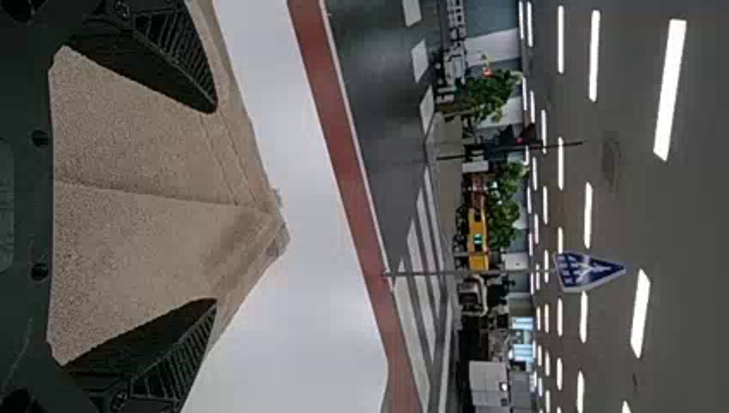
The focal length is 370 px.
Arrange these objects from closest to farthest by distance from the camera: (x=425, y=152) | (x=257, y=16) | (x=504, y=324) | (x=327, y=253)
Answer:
(x=257, y=16) < (x=327, y=253) < (x=425, y=152) < (x=504, y=324)

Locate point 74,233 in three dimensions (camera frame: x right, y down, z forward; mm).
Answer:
(-176, 17, 224)

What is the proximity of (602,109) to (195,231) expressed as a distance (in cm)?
636.9

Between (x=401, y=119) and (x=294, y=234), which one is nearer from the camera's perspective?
(x=294, y=234)

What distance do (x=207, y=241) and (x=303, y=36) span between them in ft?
7.876

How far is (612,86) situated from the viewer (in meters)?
4.885

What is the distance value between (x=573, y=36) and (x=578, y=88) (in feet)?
3.146

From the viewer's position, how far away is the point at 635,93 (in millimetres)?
4204

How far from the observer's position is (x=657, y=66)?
3.641m

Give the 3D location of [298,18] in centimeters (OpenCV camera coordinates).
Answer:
(-42.5, -119.9, 237.8)

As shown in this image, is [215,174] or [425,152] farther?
[425,152]

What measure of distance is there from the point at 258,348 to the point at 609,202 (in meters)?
6.217

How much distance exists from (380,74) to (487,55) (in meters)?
9.988

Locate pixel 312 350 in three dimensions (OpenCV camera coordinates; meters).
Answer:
(-0.072, 0.199, 0.510)

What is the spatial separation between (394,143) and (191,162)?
171.61 inches

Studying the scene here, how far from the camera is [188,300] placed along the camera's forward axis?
303 millimetres

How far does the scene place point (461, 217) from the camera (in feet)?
32.844

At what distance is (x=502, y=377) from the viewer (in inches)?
310.87

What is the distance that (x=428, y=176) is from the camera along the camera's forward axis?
6.796 metres

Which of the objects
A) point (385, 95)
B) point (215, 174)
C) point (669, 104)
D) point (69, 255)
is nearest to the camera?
point (69, 255)

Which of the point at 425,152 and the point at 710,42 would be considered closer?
the point at 710,42

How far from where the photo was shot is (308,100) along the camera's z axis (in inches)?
21.91

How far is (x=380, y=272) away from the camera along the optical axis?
3.589m
